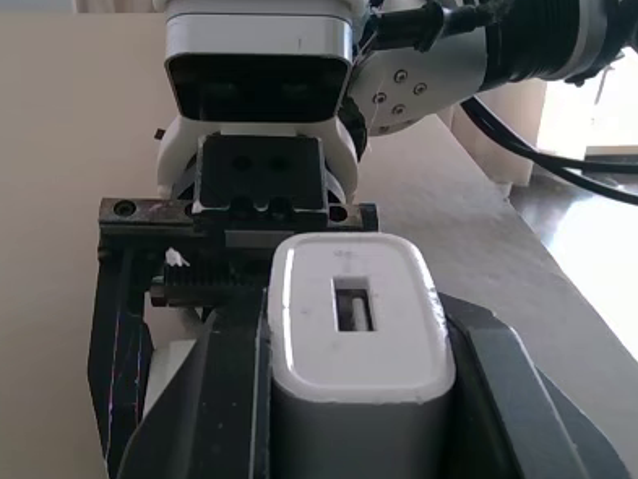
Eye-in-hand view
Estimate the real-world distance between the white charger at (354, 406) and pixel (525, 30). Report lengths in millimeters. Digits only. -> 237
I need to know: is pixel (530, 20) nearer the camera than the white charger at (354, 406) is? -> No.
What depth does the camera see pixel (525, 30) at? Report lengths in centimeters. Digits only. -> 26.9
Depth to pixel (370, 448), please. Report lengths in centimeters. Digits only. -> 7.4
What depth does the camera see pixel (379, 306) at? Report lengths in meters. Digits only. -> 0.084
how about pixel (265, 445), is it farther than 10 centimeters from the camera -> No.
